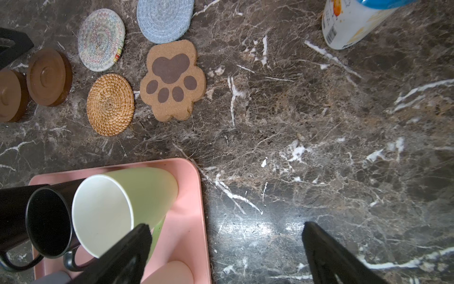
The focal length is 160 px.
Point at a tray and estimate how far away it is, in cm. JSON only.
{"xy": [182, 245], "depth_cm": 25.6}
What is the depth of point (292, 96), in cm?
22.1
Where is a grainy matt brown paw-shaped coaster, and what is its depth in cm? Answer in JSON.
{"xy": [174, 82], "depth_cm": 25.8}
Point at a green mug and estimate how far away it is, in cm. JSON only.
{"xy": [126, 197], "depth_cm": 15.7}
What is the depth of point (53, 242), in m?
0.21
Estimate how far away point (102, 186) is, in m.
0.18
